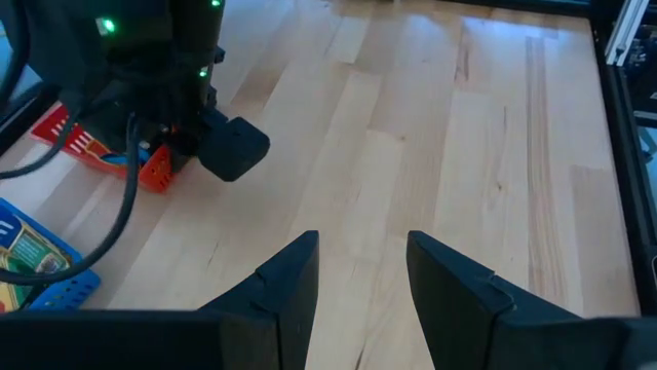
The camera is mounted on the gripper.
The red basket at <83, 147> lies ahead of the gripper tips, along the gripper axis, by 25.7 centimeters.
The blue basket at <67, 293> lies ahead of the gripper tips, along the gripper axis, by 13.9 centimeters.
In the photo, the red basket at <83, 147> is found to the left of the gripper.
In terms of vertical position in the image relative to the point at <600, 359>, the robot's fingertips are further up.
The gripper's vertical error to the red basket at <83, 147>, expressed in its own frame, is 2.6 centimeters down.
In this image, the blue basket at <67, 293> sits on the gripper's left.
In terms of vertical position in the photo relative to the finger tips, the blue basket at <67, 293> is further down.
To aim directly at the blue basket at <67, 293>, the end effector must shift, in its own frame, down.
